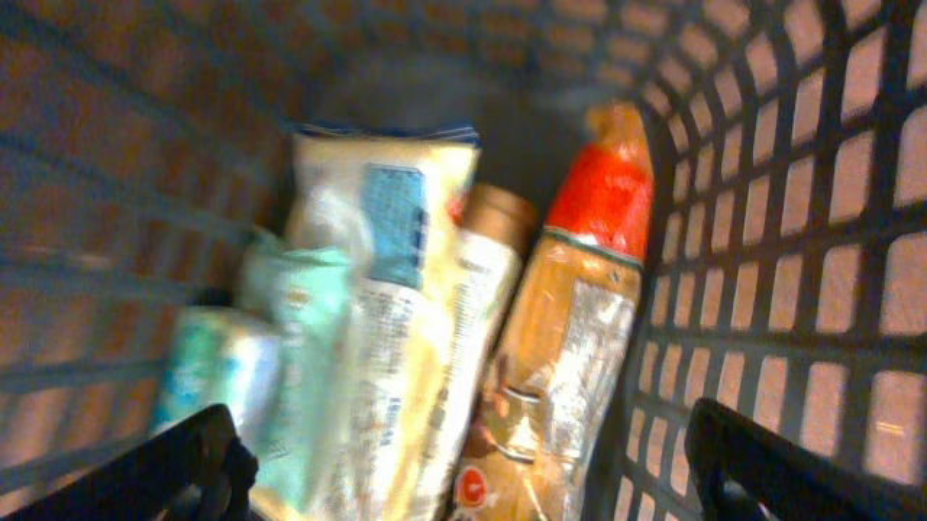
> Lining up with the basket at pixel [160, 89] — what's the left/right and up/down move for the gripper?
left: 12.6 centimeters, up: 5.2 centimeters
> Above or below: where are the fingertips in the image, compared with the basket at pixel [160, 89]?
below
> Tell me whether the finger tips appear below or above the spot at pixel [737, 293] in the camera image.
below
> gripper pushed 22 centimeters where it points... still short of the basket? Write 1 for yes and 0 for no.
0
